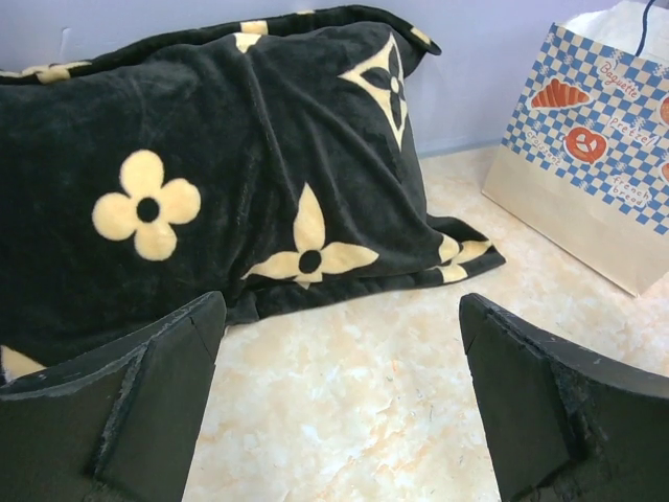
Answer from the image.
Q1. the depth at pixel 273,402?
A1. That's 469 mm.

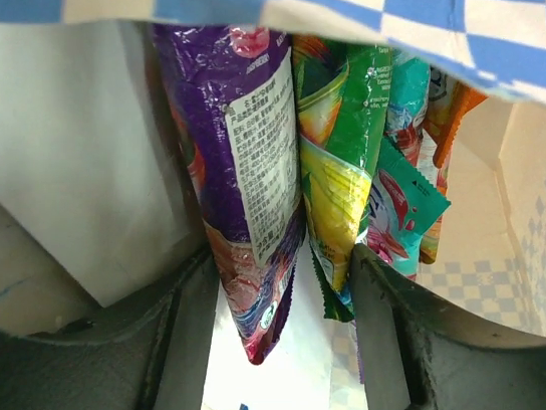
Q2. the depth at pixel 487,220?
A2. That's 344 mm.

